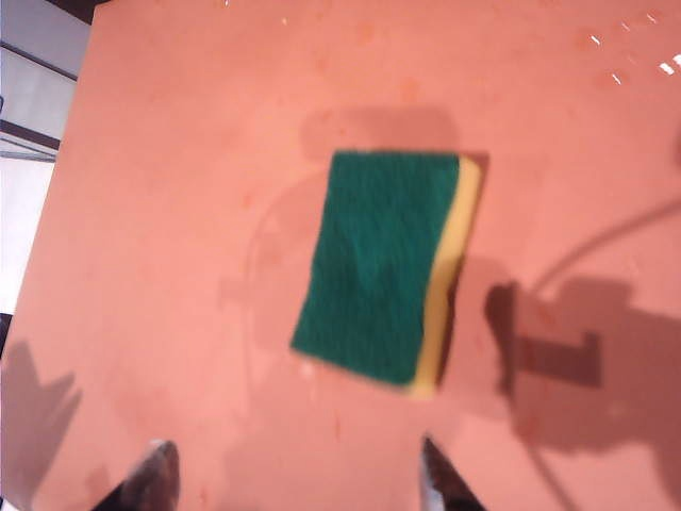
Q1. How far should I advance the hand so its fingertips are level with the sponge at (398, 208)? Measure in metres. A rough figure will do. Answer in JSON.
A1. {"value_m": 0.14}

Q2. Is the sponge positioned to the left or right of the gripper in this frame? Answer in JSON.
A2. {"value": "right"}

